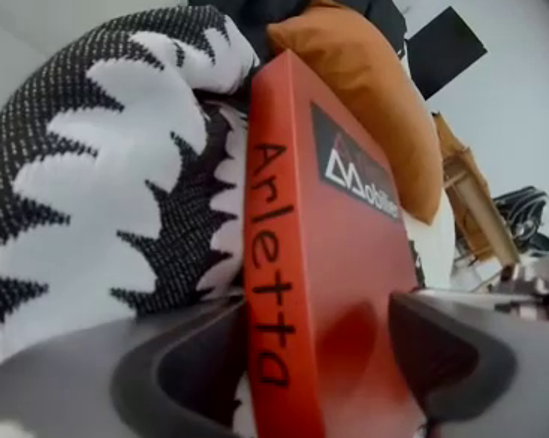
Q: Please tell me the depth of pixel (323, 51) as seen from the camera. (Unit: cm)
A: Around 16.8 cm
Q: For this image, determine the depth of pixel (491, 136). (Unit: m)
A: Around 1.687 m
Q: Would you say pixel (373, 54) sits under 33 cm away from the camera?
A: Yep
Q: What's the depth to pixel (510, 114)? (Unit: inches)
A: Around 57.5 in
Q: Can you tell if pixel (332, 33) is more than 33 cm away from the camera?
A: Nope
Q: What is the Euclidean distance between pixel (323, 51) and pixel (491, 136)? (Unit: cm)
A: Around 288.5 cm
